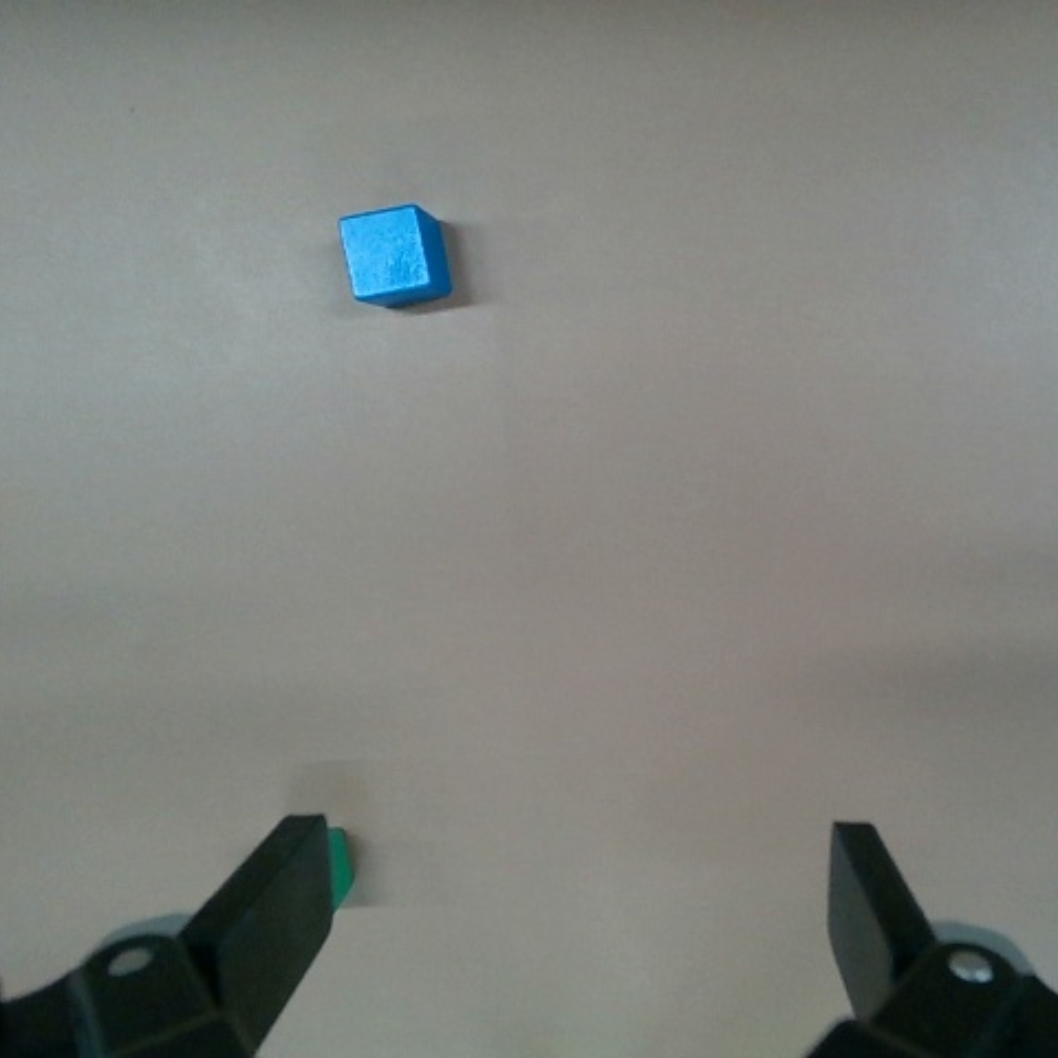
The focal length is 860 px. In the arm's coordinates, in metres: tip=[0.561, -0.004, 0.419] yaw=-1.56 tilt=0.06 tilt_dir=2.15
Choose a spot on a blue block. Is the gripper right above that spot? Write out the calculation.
Blue block: at (395, 256)
Spot straight below the gripper: (653, 528)
Error right in the image ≈ -0.149 m
Error up in the image ≈ 0.173 m
Image right, in the arm's axes = (cos(yaw), sin(yaw)) = (cos(-1.56), sin(-1.56)) = (0.011, -1.000)
Image up, in the arm's axes = (-sin(yaw), cos(yaw)) = (1.000, 0.011)
Move = error right × image right + error up × image up = -0.149 × (0.011, -1.000) + 0.173 × (1.000, 0.011) = (0.171, 0.151) m
Target = tip + move = (0.561, -0.004) + (0.171, 0.151) = (0.732, 0.147) m
Length of the move = √(0.171² + 0.151²) = 0.228 m
Lined up (within 0.02 m)? 0.228 ≥ 0.02, so no
